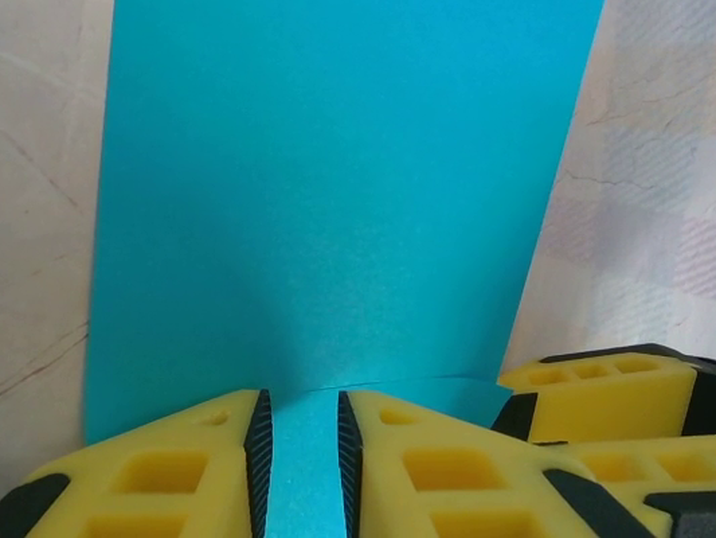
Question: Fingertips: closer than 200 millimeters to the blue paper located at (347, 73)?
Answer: Yes

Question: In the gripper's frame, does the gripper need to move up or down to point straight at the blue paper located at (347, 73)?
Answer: Up

